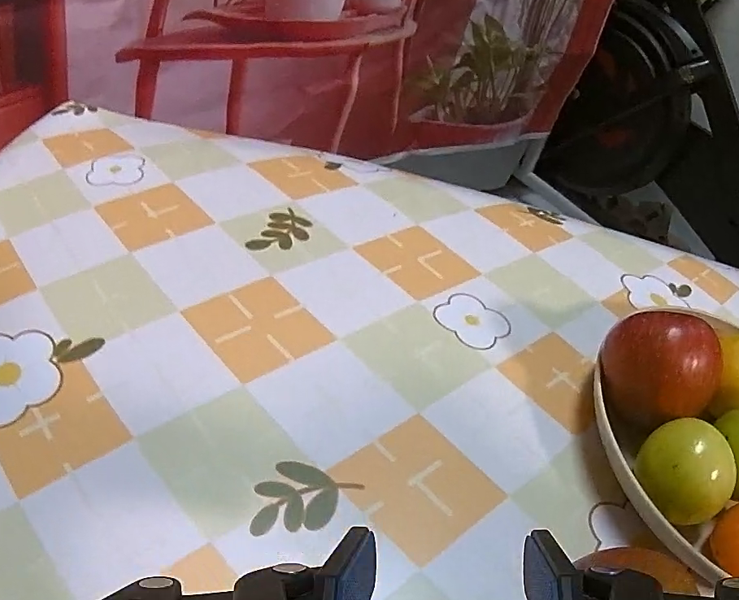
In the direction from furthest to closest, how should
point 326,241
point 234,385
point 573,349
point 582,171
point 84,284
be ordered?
1. point 582,171
2. point 326,241
3. point 573,349
4. point 84,284
5. point 234,385

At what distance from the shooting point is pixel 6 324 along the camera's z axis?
26.3 centimetres

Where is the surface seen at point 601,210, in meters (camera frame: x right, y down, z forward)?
(0.562, -0.234, 1.420)

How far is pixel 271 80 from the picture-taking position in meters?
0.792

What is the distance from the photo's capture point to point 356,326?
0.309 m

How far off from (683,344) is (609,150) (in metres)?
1.199

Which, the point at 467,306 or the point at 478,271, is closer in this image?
the point at 467,306

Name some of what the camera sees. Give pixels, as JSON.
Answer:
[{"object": "brown fruit", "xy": [630, 558]}]

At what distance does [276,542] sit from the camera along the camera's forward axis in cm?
21.4

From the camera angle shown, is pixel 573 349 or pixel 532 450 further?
pixel 573 349

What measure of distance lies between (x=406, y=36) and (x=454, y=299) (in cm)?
68.9

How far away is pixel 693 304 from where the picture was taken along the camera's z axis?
0.402 metres

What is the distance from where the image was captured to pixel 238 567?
0.203 m

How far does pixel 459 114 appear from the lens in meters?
1.098

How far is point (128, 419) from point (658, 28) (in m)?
1.307

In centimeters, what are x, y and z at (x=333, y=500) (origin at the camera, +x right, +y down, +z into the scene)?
(-1.5, 7.9, 23.2)

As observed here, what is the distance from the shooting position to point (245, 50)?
0.734m

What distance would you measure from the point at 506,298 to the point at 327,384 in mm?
132
